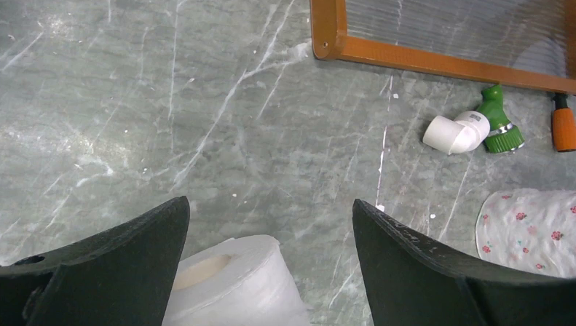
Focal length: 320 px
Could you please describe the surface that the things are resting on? A grey, marble-patterned surface with white veins.
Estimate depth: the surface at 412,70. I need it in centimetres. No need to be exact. 36cm
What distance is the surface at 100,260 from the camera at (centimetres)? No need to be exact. 7cm
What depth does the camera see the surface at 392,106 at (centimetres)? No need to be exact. 34cm
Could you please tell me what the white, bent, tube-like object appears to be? It appears to be a plastic elbow pipe fitting.
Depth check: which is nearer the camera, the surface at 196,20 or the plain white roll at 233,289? the plain white roll at 233,289
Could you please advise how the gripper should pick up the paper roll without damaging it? Grip it gently around its sides so that the soft paper isn't crushed or torn.
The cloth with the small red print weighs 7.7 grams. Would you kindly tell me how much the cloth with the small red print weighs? The cloth with the small red print weighs 7.7 grams.
